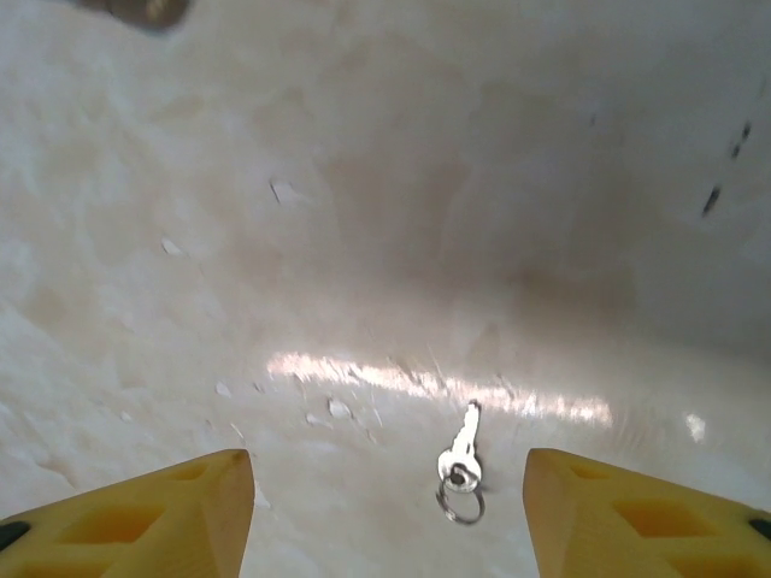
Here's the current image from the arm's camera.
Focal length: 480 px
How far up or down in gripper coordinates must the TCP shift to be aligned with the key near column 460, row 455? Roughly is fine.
It's 0.04 metres down.
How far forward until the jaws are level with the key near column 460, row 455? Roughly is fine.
0.04 metres or so.
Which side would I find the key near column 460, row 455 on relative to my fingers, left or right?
That's right.
